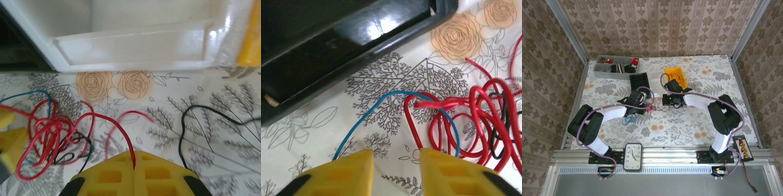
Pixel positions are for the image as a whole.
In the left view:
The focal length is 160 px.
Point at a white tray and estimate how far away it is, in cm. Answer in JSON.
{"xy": [134, 40], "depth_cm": 8.8}
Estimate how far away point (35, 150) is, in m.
0.180
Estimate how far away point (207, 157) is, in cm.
11.6
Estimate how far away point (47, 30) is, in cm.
10.1
